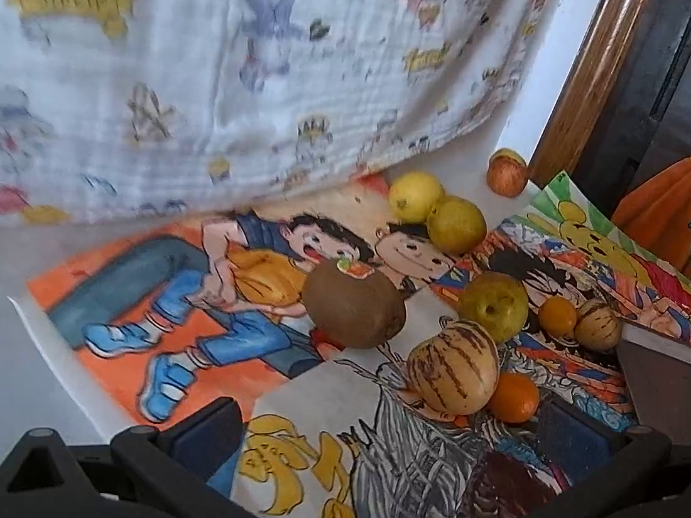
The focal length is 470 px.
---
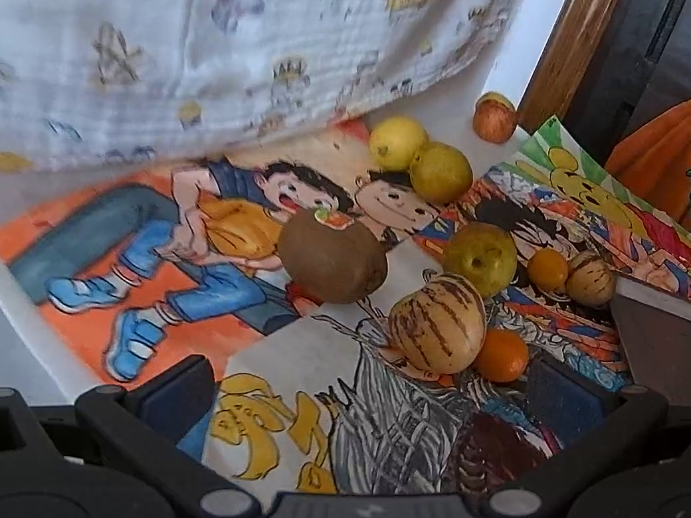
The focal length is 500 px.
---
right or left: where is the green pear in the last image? right
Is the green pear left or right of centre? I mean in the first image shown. right
